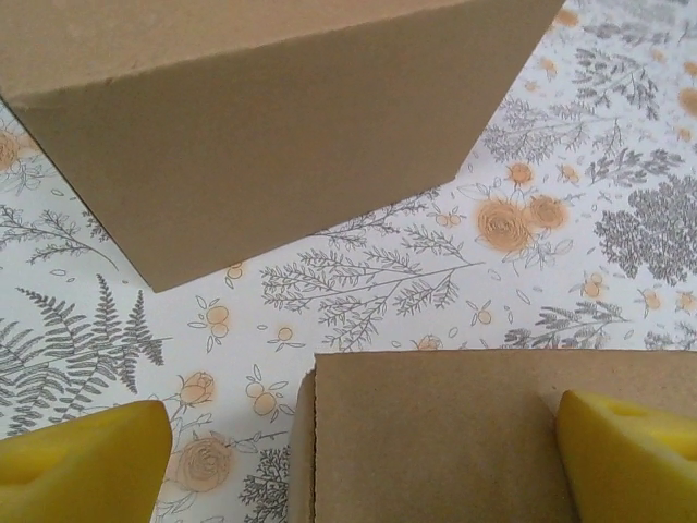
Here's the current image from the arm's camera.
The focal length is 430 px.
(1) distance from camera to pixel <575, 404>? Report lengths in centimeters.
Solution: approximately 8.6 cm
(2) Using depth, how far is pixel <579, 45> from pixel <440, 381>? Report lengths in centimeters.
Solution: approximately 47.2 cm
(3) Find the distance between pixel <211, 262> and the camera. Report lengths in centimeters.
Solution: approximately 25.8 cm
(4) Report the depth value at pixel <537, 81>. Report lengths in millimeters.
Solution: approximately 402 mm
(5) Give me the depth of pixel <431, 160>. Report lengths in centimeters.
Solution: approximately 28.3 cm
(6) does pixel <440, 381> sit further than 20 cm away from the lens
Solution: no
